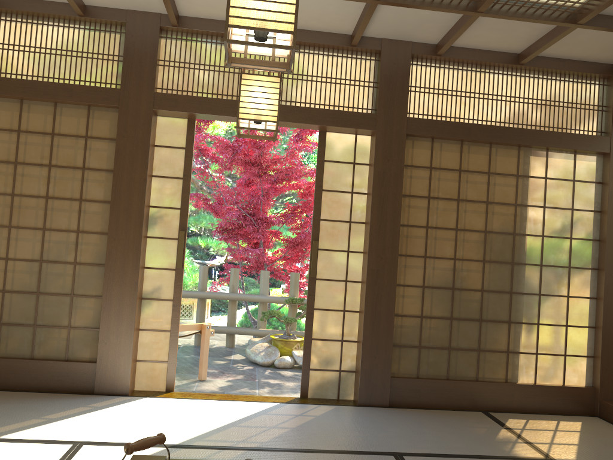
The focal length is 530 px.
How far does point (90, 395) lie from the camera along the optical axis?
401 centimetres

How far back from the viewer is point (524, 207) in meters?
4.54

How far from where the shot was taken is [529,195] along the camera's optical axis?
179 inches

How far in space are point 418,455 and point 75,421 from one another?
7.17 ft

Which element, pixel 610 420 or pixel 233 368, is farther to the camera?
pixel 233 368

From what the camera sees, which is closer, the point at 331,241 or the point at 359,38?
the point at 359,38

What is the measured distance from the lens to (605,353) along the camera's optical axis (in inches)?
176

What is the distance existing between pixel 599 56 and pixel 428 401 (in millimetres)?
3192

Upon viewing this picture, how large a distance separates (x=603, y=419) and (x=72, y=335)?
4315 mm

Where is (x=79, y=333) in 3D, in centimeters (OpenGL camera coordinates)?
(-177, -81, -414)

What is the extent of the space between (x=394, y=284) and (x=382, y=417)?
3.37ft

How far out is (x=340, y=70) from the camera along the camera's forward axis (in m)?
4.42

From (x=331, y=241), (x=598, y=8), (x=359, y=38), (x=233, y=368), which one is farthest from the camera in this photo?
(x=233, y=368)

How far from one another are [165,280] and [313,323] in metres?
1.26

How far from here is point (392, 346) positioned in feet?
14.1

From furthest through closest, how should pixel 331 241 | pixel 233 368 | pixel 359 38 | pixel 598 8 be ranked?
pixel 233 368, pixel 331 241, pixel 359 38, pixel 598 8

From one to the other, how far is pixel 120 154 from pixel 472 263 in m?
2.99

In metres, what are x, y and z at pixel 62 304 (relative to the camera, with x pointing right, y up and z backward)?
(-1.90, -0.58, -4.13)

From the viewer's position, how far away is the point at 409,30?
4.20 meters

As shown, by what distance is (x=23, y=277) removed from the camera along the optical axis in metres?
4.11

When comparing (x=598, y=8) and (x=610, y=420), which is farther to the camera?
(x=610, y=420)

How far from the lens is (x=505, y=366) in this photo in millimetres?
4474

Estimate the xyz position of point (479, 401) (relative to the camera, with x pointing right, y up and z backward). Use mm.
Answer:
(1433, -1419, -4391)
